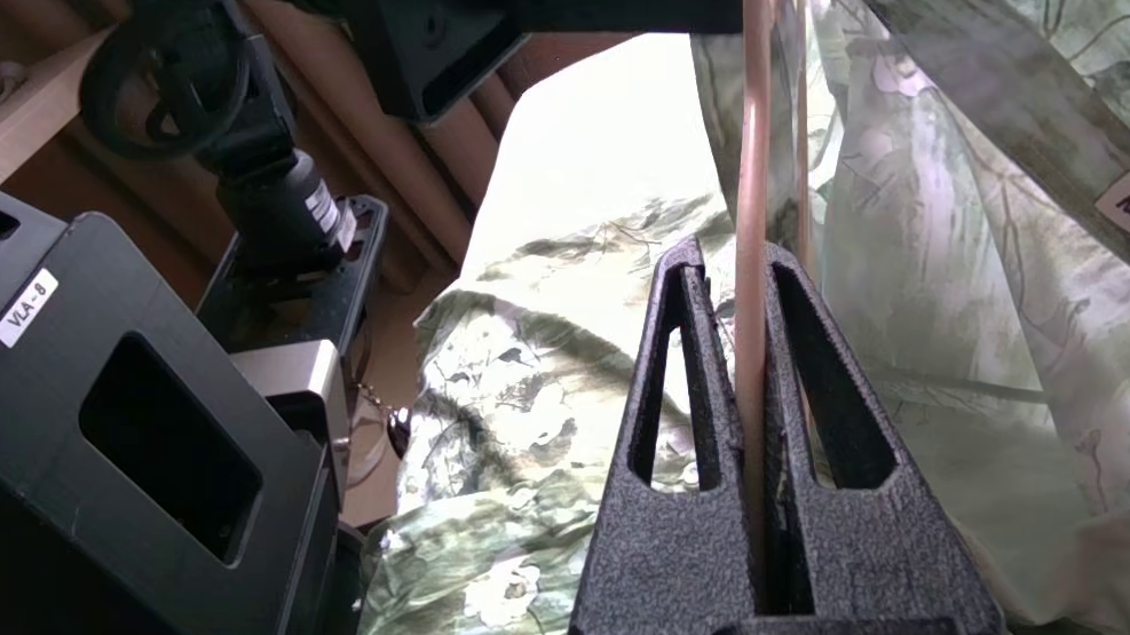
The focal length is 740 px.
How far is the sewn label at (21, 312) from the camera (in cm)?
32.6
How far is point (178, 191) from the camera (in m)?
1.776
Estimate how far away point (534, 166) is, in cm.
70.5
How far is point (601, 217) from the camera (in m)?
0.590
